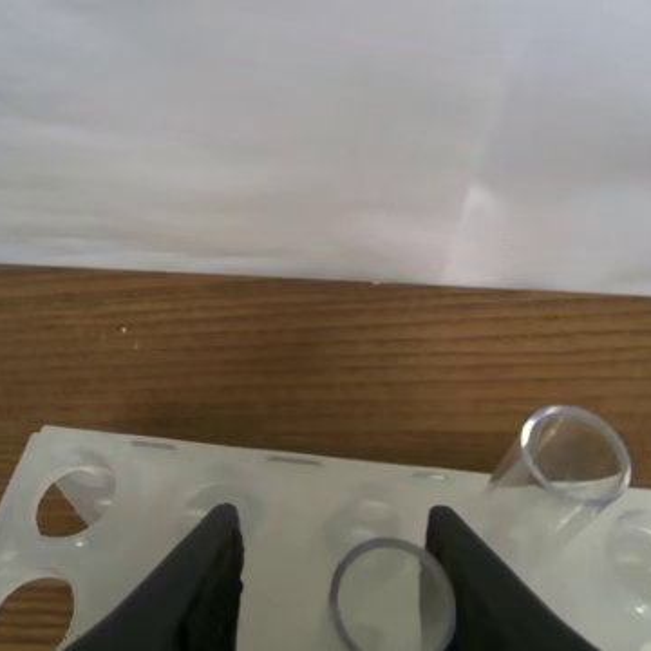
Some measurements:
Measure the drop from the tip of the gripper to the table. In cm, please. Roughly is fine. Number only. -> 11
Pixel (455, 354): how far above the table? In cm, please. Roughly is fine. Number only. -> 0
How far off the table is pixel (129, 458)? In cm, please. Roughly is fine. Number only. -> 9
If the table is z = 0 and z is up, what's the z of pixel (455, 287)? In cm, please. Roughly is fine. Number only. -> 0
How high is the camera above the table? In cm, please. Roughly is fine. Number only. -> 21
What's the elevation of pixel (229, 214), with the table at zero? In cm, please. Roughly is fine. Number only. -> 4
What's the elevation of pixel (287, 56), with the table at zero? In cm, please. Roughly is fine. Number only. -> 11
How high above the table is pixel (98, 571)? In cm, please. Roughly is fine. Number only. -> 9
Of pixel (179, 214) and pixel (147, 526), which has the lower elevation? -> pixel (179, 214)
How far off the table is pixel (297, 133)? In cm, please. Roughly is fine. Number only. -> 8
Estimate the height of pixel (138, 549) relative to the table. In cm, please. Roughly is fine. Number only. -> 9
